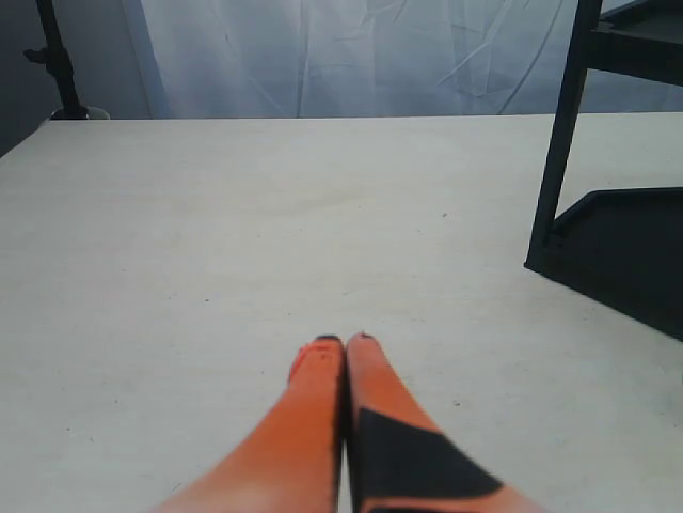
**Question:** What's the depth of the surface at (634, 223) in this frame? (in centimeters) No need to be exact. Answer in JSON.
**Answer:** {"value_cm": 45}

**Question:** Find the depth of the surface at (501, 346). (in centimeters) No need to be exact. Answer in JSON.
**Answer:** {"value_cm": 35}

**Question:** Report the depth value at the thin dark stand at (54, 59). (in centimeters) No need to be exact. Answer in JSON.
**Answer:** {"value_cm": 72}

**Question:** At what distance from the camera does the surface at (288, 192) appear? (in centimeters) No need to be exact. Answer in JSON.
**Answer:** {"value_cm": 54}

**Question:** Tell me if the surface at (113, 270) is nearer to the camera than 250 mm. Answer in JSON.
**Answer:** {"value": false}

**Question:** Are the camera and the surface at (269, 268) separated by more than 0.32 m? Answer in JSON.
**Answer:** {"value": true}

